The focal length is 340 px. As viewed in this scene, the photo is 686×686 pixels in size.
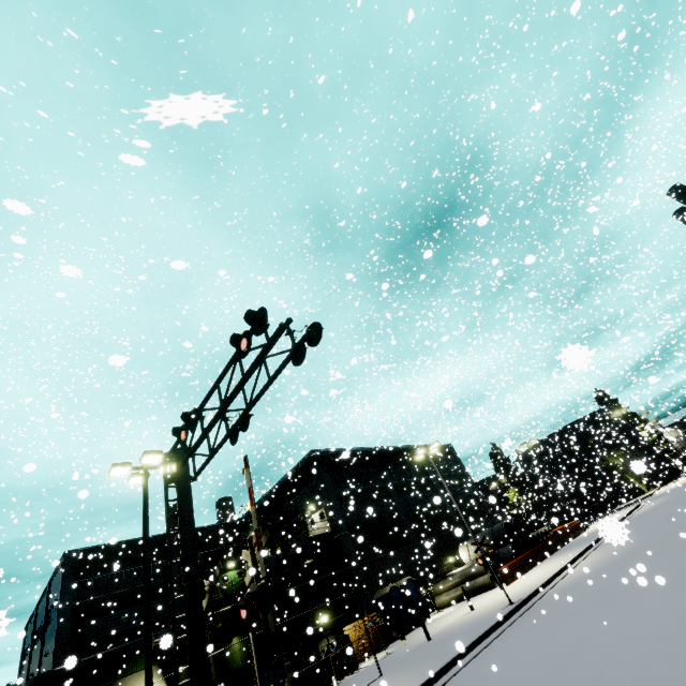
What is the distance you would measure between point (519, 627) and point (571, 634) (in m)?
4.02

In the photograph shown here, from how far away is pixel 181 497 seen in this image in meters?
11.3

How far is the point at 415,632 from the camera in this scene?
22.8 m

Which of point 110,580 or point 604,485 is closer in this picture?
point 110,580

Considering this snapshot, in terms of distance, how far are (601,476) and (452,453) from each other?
76.2ft

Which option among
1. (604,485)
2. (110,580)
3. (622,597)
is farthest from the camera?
(604,485)

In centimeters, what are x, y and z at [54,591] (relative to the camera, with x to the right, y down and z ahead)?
(-2648, 2274, 3144)

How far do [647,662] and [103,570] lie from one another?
127ft

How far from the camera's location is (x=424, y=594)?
27641 mm

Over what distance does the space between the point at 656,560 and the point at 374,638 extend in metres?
18.2

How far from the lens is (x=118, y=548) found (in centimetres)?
3200

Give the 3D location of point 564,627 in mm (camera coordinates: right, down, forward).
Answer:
(6680, 8589, 10352)

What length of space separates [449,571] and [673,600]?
28908mm

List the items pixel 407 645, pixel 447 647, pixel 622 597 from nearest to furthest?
pixel 622 597 → pixel 447 647 → pixel 407 645

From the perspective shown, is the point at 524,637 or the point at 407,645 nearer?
the point at 524,637

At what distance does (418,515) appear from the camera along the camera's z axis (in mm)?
35344

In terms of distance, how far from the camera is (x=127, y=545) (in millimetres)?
32531

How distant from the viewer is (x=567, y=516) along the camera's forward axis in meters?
53.4

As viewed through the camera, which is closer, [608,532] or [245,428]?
[608,532]

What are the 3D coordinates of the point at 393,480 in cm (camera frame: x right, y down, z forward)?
(547, 1480, 3684)

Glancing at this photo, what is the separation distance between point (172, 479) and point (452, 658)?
36.8 feet

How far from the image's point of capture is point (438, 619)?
78.8 feet

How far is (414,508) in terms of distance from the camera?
3562 cm
